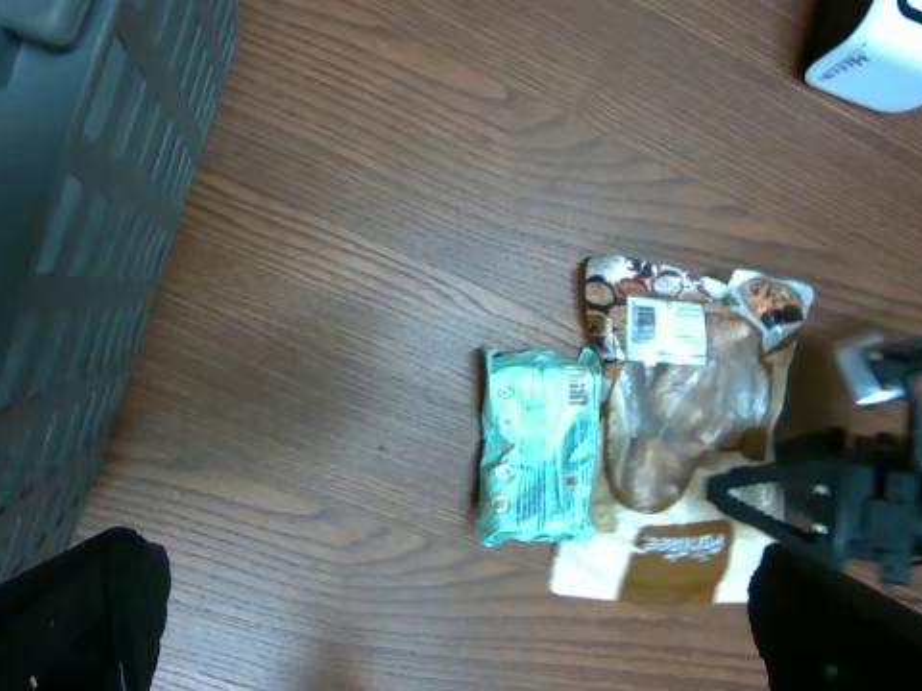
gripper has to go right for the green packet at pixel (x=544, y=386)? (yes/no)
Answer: yes
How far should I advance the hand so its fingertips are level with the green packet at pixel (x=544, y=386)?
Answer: approximately 26.1 cm
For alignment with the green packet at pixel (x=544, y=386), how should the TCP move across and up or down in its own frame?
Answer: right by 5.4 cm and down by 11.7 cm
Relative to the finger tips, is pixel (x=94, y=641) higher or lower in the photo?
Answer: lower
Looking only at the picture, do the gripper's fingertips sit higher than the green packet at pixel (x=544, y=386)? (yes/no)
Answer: no
